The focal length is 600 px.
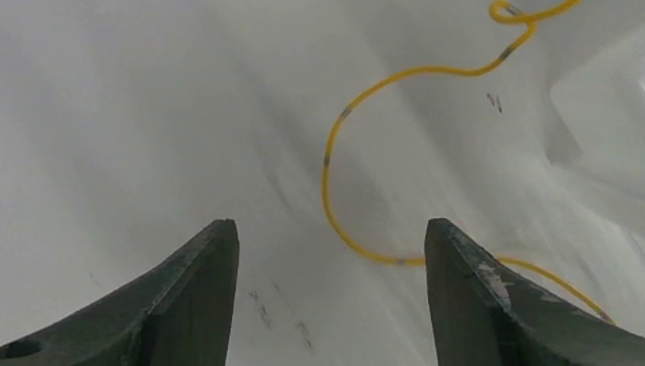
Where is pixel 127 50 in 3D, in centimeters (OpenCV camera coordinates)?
(-5.6, -3.8, 17.1)

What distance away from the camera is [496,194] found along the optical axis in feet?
0.57

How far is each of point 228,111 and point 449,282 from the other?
0.09 meters

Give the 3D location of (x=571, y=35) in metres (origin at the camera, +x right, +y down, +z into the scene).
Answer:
(0.070, -0.042, 0.165)

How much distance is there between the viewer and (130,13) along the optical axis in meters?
0.17

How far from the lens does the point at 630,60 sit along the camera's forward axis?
0.320 ft

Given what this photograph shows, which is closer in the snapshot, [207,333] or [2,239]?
[207,333]

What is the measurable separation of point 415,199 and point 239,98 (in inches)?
2.31

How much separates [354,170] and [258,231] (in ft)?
0.11

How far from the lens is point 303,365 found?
18.4 cm

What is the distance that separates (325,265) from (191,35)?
0.08m

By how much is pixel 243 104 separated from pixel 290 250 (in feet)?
0.15

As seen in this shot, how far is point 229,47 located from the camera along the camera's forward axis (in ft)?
0.56

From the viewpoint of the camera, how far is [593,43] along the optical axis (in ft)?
0.54

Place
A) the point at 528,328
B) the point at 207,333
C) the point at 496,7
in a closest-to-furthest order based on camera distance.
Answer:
the point at 528,328
the point at 207,333
the point at 496,7

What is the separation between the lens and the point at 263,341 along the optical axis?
183 millimetres

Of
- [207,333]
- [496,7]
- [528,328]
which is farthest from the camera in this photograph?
[496,7]

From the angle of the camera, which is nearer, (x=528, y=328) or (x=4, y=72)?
(x=528, y=328)

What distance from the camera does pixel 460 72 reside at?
168 mm

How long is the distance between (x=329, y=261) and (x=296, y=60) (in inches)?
2.36

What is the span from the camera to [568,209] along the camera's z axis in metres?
0.17

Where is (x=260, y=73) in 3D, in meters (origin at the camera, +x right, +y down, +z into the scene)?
(-0.018, -0.031, 0.171)

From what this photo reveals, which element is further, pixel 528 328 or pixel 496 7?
pixel 496 7
